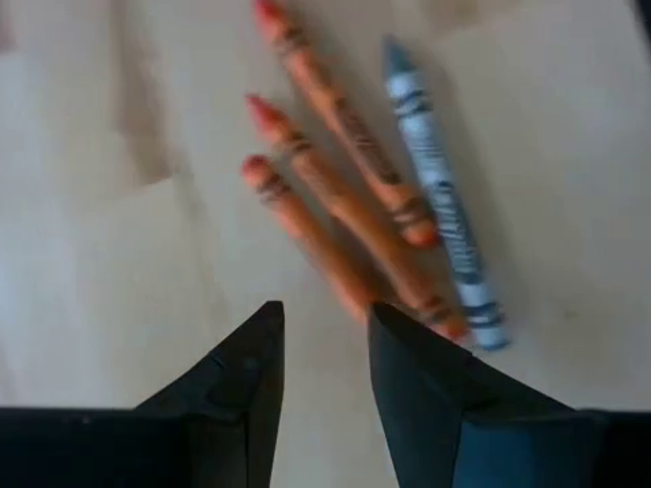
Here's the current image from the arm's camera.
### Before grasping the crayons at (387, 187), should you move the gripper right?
yes

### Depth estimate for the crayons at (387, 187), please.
~12.1 cm

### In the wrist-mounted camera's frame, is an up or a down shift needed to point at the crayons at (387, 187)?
up

